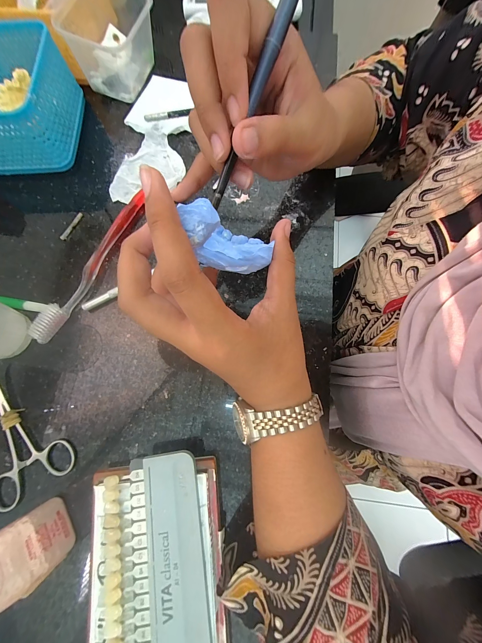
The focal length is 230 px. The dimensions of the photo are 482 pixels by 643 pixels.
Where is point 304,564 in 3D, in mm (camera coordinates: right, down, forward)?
(35, 134, 128)

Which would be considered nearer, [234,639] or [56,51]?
[234,639]

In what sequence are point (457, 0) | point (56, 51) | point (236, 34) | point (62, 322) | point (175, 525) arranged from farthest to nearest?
point (457, 0) > point (56, 51) > point (62, 322) > point (175, 525) > point (236, 34)

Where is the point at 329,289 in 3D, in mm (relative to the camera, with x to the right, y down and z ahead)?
(90, -33, 237)

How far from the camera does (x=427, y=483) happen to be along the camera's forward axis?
6.30 inches

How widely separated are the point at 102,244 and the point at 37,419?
0.579 ft

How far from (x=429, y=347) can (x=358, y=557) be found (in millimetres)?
131

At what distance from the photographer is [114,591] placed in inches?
6.13

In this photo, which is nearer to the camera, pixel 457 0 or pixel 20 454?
pixel 20 454

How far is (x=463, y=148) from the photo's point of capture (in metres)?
0.16

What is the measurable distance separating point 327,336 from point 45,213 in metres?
0.33

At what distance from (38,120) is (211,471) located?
0.36 metres

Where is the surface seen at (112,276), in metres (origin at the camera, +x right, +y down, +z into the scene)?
(-0.134, -0.047, 0.243)

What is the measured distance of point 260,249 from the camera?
140mm

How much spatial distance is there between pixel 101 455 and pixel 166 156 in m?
0.32

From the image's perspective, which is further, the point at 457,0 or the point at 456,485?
the point at 457,0

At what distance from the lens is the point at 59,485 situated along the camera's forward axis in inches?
7.70

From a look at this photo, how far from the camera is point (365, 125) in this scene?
211 millimetres

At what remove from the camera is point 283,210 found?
26.0cm

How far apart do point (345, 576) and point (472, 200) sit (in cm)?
24.5

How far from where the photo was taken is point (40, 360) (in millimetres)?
223

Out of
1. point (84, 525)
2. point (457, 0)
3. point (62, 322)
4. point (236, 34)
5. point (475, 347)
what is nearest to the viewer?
point (236, 34)

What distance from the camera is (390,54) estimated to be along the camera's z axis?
9.08 inches
